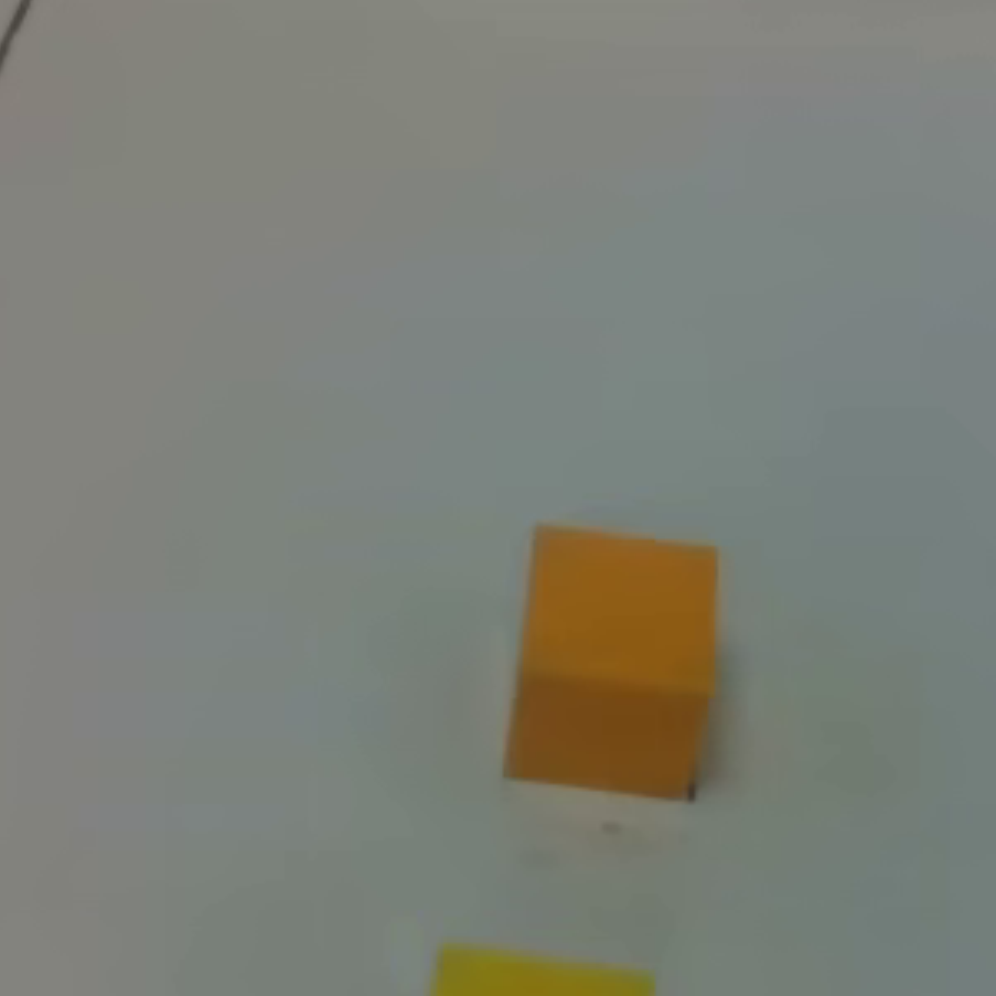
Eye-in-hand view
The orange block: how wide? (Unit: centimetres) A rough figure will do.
4 cm.
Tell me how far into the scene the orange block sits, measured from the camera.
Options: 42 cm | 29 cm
42 cm
